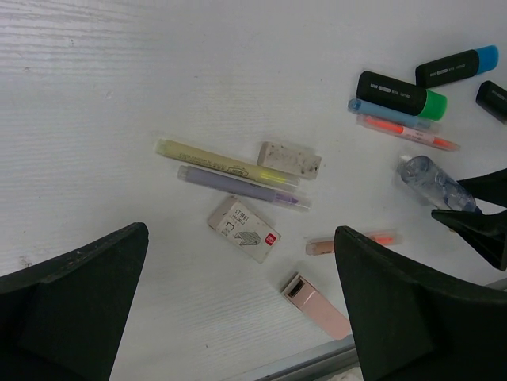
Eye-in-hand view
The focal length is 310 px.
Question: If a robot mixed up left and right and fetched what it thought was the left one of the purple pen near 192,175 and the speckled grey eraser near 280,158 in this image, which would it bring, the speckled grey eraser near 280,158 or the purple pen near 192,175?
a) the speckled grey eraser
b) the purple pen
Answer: a

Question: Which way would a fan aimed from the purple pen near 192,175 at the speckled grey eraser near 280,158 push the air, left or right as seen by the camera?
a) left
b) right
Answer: b

